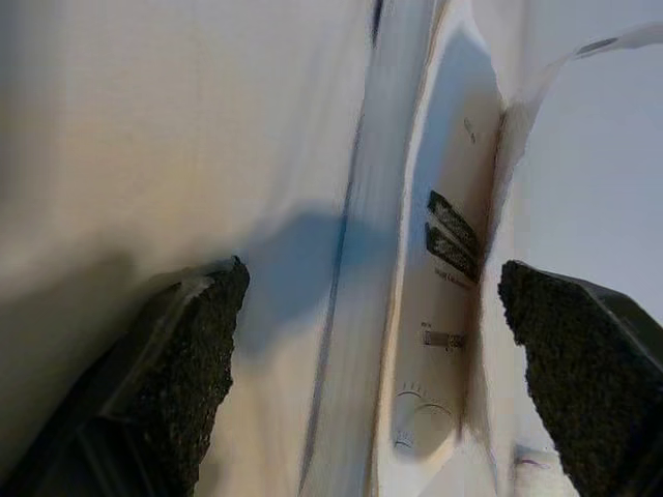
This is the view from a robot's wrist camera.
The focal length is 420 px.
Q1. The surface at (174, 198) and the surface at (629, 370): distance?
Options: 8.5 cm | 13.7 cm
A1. 8.5 cm

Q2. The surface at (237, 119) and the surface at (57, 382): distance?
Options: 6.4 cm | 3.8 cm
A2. 6.4 cm

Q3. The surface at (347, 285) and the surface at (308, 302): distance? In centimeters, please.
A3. 1.5 cm

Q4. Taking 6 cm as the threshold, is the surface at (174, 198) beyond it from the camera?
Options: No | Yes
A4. Yes

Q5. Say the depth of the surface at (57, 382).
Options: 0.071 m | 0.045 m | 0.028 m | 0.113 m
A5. 0.071 m

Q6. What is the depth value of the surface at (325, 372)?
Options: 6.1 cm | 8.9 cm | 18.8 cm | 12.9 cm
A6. 12.9 cm

